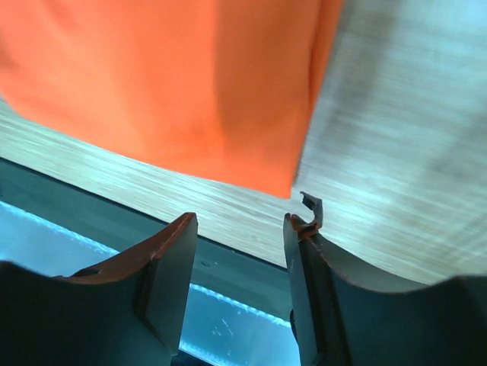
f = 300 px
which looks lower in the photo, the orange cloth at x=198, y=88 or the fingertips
the fingertips
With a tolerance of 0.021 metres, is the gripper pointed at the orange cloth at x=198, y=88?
no
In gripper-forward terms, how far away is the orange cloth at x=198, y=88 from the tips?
5 centimetres
